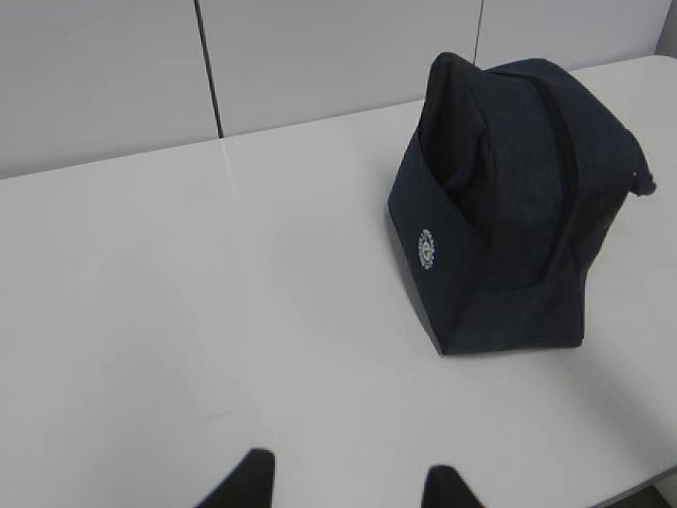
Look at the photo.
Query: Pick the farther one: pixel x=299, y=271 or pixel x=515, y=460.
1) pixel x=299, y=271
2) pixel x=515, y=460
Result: 1) pixel x=299, y=271
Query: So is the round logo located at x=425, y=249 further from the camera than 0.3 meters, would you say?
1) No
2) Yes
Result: 2) Yes
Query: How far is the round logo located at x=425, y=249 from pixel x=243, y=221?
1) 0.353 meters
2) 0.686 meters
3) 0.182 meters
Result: 3) 0.182 meters
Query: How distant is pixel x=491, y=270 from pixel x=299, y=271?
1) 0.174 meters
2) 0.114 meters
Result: 1) 0.174 meters
